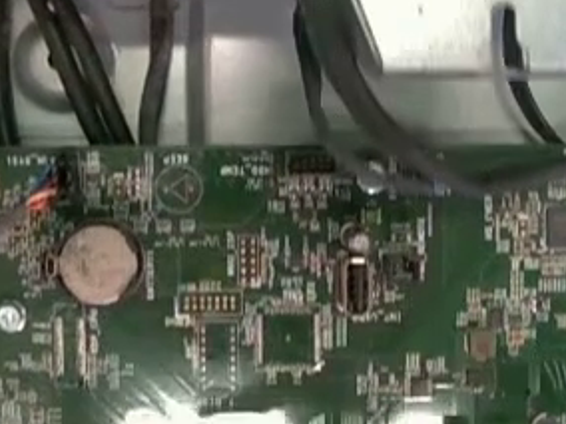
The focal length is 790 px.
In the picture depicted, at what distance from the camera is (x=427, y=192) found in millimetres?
209

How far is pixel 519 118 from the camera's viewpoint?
221mm

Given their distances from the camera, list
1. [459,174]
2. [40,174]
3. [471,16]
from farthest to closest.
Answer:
[40,174]
[459,174]
[471,16]

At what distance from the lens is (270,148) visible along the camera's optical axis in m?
0.206

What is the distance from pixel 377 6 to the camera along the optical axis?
12.4 cm

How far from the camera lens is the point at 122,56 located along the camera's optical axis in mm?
218

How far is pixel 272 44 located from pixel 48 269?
0.279 ft

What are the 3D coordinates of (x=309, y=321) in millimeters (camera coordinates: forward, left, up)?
(209, -7, -29)

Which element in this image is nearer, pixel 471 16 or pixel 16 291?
pixel 471 16

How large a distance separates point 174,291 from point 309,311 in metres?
0.036

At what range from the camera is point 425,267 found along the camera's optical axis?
21.0 cm

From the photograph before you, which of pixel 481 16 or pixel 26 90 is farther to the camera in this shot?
pixel 26 90

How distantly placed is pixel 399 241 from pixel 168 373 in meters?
0.070

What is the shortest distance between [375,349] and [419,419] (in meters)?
0.022

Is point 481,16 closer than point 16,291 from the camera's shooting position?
Yes

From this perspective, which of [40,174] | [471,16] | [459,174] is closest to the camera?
[471,16]

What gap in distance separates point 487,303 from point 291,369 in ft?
0.178

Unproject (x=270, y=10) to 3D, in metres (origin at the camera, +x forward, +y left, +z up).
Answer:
(0.217, 0.004, 0.056)

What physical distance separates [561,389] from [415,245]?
0.055 meters

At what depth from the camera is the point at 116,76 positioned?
218mm

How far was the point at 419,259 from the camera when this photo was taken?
0.686 ft

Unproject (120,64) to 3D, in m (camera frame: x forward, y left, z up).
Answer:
(0.218, 0.045, 0.041)

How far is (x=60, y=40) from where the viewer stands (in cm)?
20.9
